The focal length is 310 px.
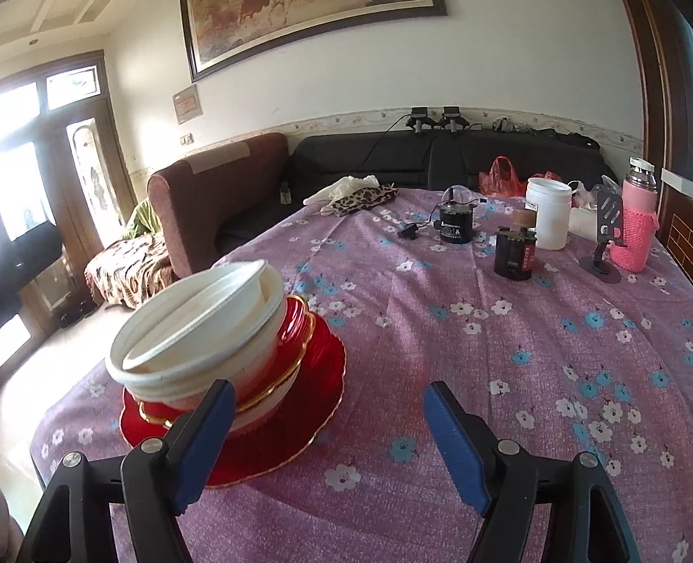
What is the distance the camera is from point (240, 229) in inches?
56.87

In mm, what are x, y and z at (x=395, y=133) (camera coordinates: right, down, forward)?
(272, -810, 1511)

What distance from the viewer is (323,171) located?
1.655 metres

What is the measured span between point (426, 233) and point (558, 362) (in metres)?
0.338

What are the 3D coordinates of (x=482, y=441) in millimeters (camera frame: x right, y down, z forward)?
(40, 45, 73)

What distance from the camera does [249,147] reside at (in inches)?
62.14

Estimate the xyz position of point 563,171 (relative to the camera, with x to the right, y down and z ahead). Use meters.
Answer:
(1.061, -0.552, 1.134)

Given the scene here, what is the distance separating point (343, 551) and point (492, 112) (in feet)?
6.060

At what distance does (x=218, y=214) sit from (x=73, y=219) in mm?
2039

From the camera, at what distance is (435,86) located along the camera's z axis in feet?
4.618

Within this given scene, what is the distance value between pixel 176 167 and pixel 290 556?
4.829 ft

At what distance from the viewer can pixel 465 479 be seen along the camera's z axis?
68mm

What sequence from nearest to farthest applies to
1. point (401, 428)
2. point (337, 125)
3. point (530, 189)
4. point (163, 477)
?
1. point (163, 477)
2. point (401, 428)
3. point (530, 189)
4. point (337, 125)

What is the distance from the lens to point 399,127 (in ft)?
5.192

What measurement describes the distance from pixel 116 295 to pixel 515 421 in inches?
96.99

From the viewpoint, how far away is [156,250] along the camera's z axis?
5.746 feet

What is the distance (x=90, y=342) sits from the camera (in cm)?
160.8

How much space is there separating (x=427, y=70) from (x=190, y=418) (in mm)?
1861

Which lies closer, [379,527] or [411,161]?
[379,527]

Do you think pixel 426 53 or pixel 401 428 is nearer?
pixel 401 428

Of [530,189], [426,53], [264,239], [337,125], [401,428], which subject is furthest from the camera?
[337,125]

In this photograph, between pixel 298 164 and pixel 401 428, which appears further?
pixel 298 164

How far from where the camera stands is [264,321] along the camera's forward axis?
175 millimetres
